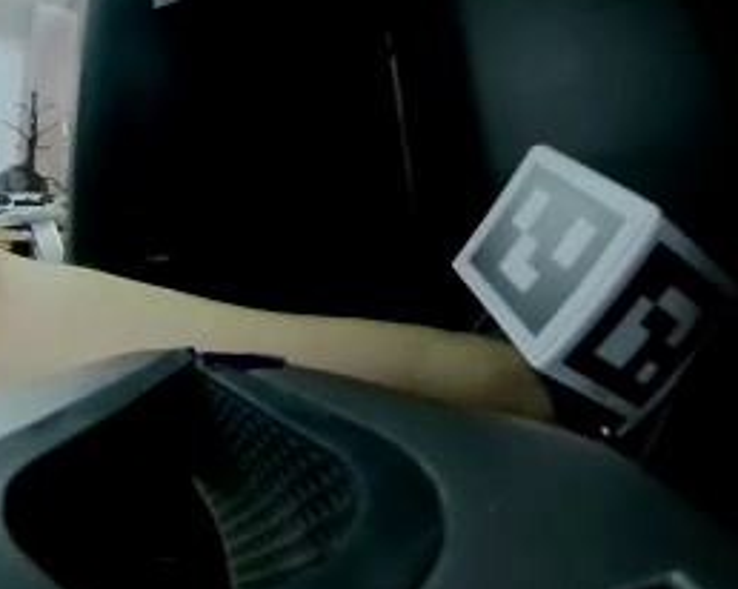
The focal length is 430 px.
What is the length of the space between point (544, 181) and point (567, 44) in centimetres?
21.6

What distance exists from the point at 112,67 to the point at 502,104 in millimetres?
318

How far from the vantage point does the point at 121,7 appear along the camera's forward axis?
22.2cm

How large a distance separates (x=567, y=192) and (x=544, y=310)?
43 mm

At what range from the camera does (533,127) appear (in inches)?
13.83

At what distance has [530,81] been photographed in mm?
341

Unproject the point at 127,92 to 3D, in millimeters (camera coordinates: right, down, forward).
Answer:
(-157, -130, 236)

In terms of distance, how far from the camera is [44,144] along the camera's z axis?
219.0 cm

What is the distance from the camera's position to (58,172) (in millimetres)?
2075

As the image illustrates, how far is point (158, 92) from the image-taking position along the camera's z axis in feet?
0.831

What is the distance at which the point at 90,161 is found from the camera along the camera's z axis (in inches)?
8.83

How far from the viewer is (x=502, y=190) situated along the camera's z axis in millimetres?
382

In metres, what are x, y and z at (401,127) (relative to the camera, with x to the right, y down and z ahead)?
(0.039, -0.160, 0.423)

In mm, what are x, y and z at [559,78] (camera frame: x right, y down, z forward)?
(160, -155, 326)

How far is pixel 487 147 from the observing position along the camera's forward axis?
0.380m
